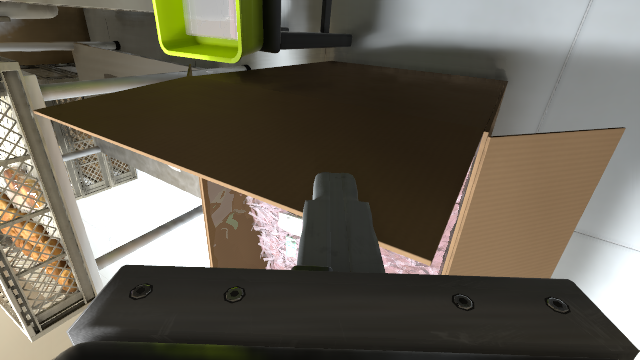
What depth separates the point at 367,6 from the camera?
849mm

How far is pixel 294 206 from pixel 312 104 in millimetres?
229

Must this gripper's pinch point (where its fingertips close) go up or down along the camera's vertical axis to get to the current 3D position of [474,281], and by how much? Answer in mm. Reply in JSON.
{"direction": "down", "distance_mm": 19}

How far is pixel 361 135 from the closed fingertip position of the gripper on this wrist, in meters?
0.165

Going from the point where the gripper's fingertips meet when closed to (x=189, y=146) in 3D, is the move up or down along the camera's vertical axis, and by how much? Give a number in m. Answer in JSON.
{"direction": "up", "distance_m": 0.036}

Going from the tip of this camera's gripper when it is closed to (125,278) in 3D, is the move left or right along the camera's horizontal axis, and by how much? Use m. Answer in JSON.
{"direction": "left", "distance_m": 0.053}

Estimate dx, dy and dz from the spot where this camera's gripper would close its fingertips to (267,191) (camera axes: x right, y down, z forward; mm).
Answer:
(-45, 3, 60)

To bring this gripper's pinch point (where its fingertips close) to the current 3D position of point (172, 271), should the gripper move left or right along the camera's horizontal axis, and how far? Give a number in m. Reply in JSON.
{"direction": "left", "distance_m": 0.043}

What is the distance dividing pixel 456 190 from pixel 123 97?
1.427 ft

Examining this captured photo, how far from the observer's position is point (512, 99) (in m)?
0.753

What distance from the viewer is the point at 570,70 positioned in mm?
680

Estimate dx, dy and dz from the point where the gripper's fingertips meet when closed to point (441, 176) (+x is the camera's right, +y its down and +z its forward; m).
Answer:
(0.088, -0.008, 0.082)

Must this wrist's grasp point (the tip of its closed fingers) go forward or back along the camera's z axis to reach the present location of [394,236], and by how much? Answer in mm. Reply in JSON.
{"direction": "forward", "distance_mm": 20}

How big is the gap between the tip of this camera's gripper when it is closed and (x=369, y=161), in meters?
0.111

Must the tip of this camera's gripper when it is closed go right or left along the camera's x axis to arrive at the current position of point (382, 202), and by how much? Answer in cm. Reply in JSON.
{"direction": "right", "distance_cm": 3.5}

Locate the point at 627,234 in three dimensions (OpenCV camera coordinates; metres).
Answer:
(0.723, 0.128, 0.731)

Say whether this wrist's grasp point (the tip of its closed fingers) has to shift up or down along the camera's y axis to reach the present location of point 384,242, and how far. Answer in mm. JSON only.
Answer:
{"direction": "down", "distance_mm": 31}

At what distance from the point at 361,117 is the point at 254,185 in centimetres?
18.2

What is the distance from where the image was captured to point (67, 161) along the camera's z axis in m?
1.523

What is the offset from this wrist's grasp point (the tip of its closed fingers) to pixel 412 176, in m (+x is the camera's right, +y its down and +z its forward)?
(0.065, -0.008, 0.081)
